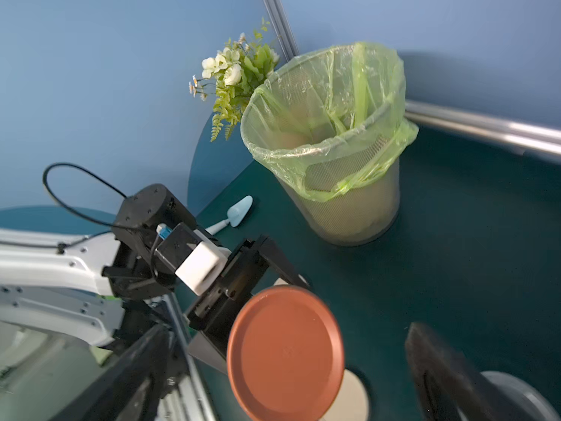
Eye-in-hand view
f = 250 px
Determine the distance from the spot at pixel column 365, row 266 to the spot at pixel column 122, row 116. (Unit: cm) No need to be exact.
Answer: Roughly 66 centimetres in a straight line.
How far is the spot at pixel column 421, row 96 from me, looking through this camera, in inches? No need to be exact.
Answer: That's 23 inches.
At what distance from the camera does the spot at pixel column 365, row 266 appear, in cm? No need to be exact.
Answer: 50 centimetres or so.
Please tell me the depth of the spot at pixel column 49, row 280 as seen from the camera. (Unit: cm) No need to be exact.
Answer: Roughly 32 centimetres.
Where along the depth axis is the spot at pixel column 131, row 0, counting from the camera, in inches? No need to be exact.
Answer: About 21 inches.
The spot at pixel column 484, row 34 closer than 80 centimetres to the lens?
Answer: yes
